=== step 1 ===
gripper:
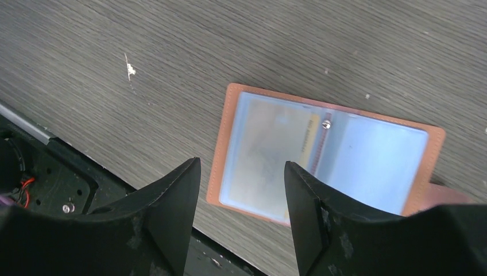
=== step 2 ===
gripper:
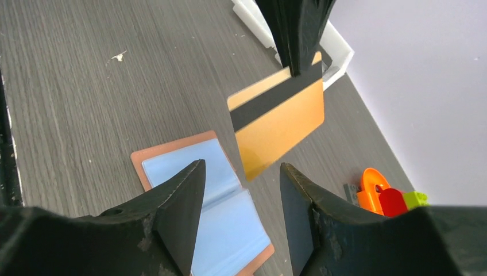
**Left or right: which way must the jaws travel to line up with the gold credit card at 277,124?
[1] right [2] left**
1

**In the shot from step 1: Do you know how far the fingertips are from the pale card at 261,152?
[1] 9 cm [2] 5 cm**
2

